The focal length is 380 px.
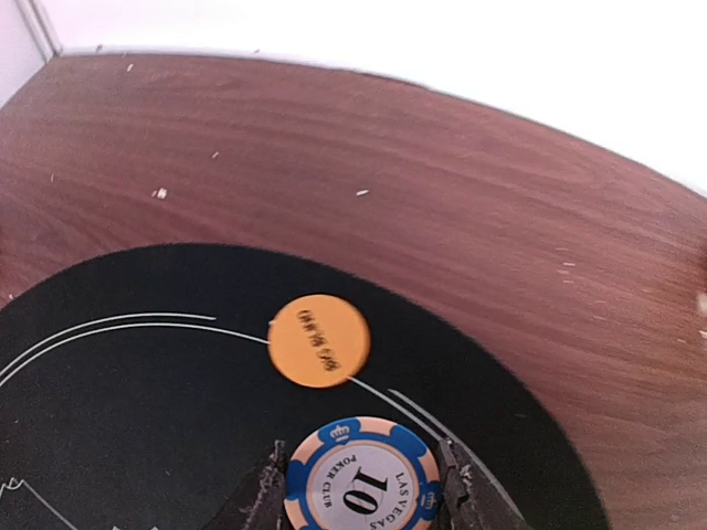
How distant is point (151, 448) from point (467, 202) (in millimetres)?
237

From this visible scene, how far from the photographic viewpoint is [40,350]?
6.72 inches

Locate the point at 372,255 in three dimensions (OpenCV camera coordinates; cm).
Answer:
(0.8, -0.4, 21.6)

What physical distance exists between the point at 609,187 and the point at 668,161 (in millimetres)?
116

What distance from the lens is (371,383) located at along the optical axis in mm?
178

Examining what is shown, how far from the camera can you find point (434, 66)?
0.990 feet

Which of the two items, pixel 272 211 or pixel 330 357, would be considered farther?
pixel 272 211

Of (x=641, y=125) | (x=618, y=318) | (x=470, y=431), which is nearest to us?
(x=470, y=431)

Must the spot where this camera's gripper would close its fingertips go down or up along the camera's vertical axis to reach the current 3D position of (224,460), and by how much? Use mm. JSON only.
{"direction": "down", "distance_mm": 41}

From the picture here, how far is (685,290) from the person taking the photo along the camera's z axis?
214mm

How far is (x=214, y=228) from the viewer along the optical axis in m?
0.220

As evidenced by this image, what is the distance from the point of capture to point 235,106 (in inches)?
10.96

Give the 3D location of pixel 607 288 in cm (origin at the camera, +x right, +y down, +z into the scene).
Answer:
(16.5, 1.8, 21.2)

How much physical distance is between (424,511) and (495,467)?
4.07 inches

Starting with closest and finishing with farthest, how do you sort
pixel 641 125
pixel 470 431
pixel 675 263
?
pixel 470 431
pixel 675 263
pixel 641 125

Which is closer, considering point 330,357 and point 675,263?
point 330,357

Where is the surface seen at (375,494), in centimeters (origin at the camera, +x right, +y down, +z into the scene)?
(0.4, 5.7, 8.0)

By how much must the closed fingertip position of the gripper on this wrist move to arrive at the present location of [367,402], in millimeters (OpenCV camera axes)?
(2, 13, 81)

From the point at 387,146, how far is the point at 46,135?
0.334 m

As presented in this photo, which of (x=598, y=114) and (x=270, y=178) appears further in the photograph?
(x=598, y=114)

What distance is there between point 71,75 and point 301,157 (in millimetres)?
351

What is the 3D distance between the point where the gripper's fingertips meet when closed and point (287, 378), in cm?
9.2

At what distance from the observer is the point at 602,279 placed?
21.5 centimetres

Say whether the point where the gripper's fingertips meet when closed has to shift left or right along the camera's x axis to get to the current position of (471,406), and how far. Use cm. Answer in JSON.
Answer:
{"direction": "right", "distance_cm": 5.5}

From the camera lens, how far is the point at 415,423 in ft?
0.554

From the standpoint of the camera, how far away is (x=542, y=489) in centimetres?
15.1

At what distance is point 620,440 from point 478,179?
0.195m
